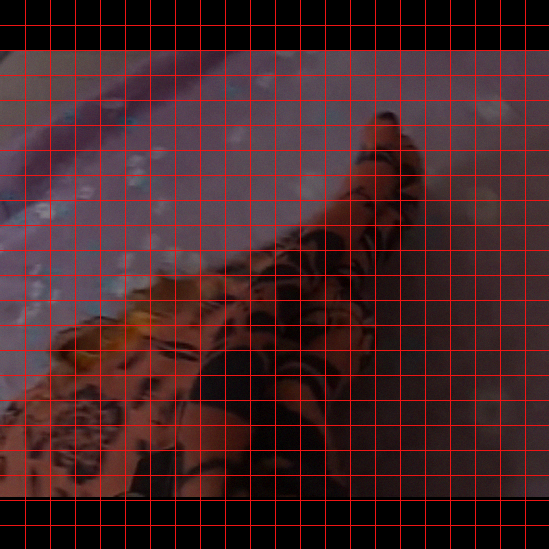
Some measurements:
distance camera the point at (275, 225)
The point at (275, 225) sits about 34.2 centimeters away.
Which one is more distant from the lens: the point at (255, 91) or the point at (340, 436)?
It's the point at (255, 91).
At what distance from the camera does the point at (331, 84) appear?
39.8 centimeters from the camera.
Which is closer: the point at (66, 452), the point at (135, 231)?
Pretty sure it's the point at (66, 452).
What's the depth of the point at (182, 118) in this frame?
Looks like 50.3 centimeters.
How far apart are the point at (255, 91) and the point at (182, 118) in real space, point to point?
It comes to 9.4 centimeters.
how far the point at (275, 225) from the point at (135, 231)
roughly 16.9 centimeters
